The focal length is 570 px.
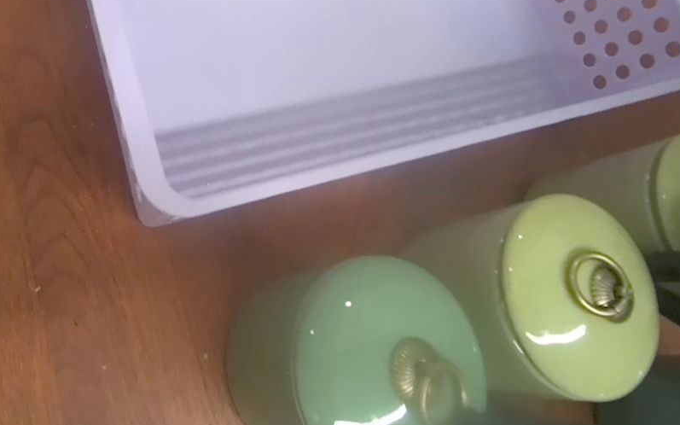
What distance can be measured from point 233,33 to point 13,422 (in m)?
0.214

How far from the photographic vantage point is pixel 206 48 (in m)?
0.309

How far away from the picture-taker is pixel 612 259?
0.281 meters

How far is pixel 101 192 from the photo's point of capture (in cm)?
27.0

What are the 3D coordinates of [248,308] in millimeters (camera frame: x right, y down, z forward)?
(-45, 42, 282)

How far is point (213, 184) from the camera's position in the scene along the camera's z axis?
0.979 feet

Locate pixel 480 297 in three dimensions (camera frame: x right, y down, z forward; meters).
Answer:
(0.053, 0.030, 0.267)

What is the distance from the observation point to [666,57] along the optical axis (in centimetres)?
39.0

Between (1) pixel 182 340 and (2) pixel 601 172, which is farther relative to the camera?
(2) pixel 601 172

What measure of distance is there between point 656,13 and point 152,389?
13.94 inches

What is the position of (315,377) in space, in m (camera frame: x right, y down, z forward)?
(-0.011, 0.053, 0.217)

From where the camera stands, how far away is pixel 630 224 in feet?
1.062

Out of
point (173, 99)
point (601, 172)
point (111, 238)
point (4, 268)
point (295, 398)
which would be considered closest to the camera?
point (295, 398)

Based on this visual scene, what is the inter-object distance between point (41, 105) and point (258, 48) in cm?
12.7

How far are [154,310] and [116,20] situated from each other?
134 millimetres

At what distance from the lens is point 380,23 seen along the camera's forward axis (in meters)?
0.368

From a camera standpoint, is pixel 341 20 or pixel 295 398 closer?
pixel 295 398

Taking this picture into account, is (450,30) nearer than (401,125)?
No

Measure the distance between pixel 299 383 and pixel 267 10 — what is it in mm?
203

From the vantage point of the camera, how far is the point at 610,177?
1.112ft

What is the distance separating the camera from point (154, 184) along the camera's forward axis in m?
0.203

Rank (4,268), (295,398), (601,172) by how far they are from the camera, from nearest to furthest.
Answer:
(295,398) → (4,268) → (601,172)
